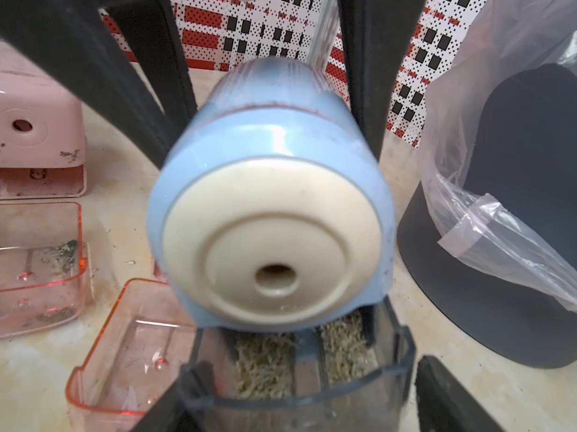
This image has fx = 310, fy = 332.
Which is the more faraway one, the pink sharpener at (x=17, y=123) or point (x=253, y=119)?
The farther one is the pink sharpener at (x=17, y=123).
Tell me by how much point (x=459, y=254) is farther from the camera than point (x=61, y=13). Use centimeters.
Looks like 13 cm.
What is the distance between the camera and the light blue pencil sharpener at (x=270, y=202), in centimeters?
6 cm, roughly.
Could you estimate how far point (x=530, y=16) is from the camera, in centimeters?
14 cm from the camera.
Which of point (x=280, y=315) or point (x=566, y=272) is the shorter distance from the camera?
Looks like point (x=280, y=315).
